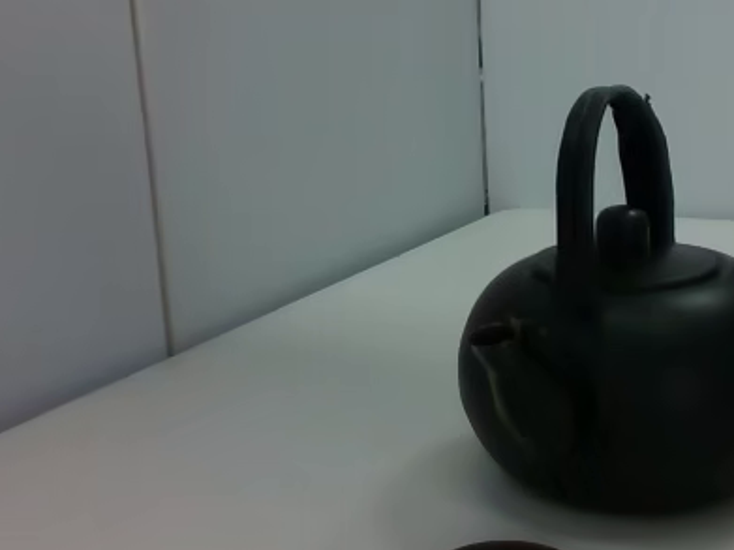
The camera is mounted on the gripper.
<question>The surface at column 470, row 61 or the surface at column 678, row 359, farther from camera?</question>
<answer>the surface at column 470, row 61</answer>
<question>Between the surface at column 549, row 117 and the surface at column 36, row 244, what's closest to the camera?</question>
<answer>the surface at column 36, row 244</answer>
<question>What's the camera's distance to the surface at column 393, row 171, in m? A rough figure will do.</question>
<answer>about 0.85 metres</answer>
